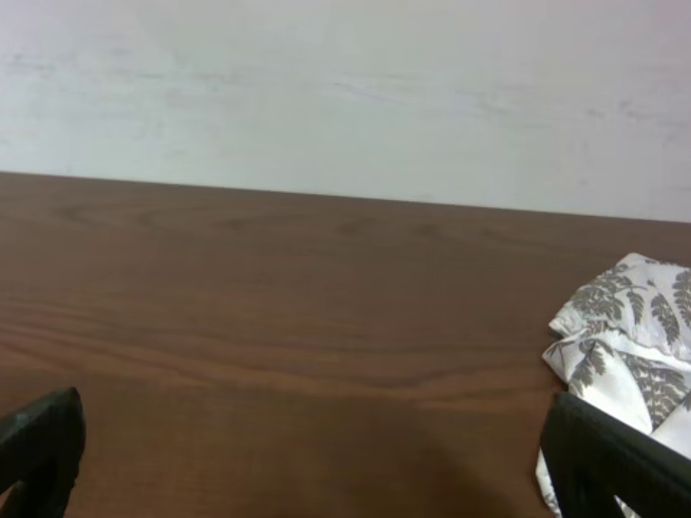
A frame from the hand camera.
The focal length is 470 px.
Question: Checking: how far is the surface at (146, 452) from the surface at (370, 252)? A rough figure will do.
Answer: ~30 centimetres

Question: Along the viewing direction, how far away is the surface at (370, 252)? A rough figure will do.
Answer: ~50 centimetres

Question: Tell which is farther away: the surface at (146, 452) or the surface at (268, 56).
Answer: the surface at (268, 56)

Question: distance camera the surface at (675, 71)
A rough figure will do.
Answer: ~53 centimetres

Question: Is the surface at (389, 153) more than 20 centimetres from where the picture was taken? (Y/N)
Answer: Y

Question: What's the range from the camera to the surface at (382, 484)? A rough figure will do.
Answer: ~27 centimetres

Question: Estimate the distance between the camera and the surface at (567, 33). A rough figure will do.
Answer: ~51 centimetres

